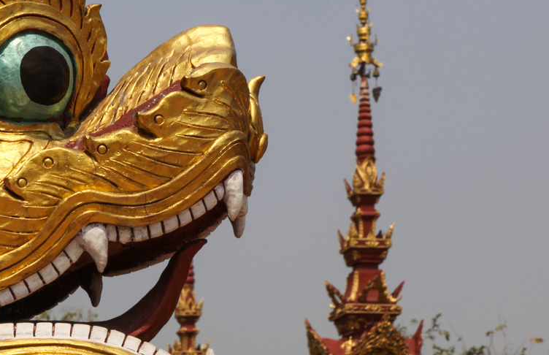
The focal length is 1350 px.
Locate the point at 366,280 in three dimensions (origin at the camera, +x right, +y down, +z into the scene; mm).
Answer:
(1097, 1237, 16190)

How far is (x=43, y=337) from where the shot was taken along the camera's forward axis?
109 inches

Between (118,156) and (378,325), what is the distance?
42.7ft

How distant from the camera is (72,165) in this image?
2831 mm

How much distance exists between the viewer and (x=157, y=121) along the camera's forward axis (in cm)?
286

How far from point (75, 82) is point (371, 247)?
530 inches

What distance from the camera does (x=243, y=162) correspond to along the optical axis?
2.93 metres

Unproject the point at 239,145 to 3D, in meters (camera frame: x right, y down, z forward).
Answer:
(-0.07, -0.07, 2.91)

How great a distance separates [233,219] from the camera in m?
2.96

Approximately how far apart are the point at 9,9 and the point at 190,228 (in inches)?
24.0

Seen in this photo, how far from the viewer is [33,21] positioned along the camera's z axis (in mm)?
2920

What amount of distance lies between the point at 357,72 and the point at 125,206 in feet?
50.8

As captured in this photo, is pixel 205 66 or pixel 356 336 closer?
pixel 205 66

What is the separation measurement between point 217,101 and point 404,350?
13.0 m

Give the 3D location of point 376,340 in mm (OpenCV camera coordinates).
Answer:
(1173, 1870, 15528)

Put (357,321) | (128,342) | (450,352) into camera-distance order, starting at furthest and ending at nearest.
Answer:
1. (450,352)
2. (357,321)
3. (128,342)

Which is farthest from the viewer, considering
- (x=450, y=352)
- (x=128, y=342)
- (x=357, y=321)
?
(x=450, y=352)

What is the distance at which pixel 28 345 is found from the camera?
108 inches

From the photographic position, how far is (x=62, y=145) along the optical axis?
2.86 metres

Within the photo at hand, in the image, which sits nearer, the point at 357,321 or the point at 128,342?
the point at 128,342

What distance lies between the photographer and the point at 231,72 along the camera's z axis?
9.63 ft

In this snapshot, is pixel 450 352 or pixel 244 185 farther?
pixel 450 352
